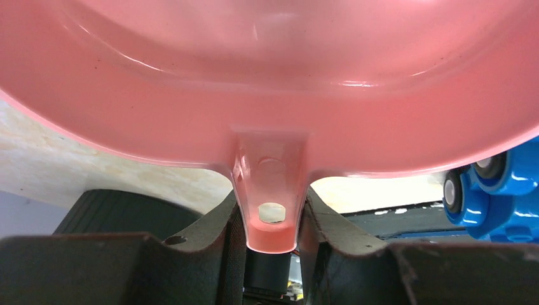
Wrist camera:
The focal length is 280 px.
### How far is the pink dustpan near (267, 76) from the end of the gripper fingers?
approx. 6.6 centimeters

